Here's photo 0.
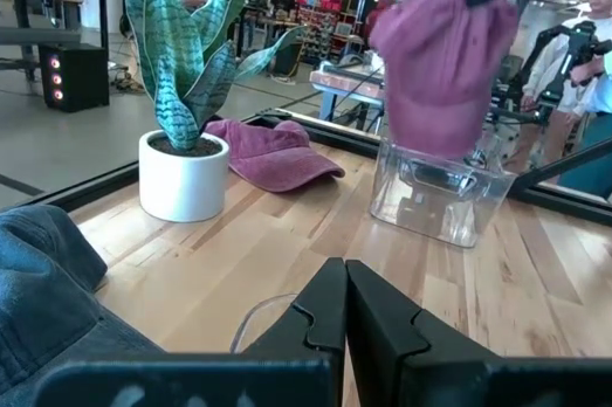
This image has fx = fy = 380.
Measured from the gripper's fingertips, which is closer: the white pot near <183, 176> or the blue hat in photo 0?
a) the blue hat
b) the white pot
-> a) the blue hat
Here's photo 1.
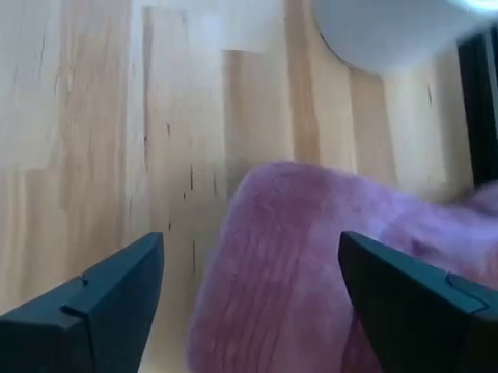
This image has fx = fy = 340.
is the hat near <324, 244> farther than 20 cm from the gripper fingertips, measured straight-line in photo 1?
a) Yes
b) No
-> b) No
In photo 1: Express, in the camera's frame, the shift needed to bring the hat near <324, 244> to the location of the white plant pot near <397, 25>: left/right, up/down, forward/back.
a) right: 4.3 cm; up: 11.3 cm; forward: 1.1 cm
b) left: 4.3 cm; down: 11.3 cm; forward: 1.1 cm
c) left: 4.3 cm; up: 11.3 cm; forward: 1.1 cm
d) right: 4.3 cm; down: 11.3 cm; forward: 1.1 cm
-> a) right: 4.3 cm; up: 11.3 cm; forward: 1.1 cm
